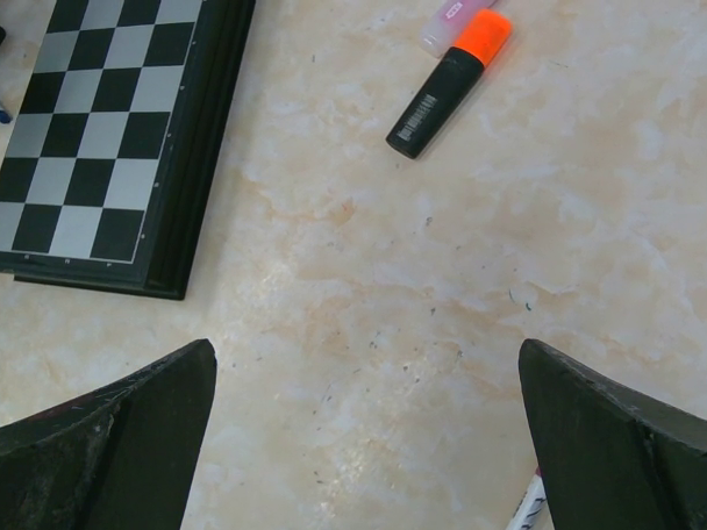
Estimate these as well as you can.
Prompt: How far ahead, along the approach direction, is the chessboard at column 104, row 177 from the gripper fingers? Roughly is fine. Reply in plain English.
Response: Approx. 194 millimeters.

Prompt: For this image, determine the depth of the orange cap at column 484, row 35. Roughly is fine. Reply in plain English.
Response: About 316 millimeters.

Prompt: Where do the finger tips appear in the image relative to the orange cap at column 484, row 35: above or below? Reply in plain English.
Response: In the image, the finger tips are below the orange cap at column 484, row 35.

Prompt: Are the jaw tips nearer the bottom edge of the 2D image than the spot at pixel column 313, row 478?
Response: No.

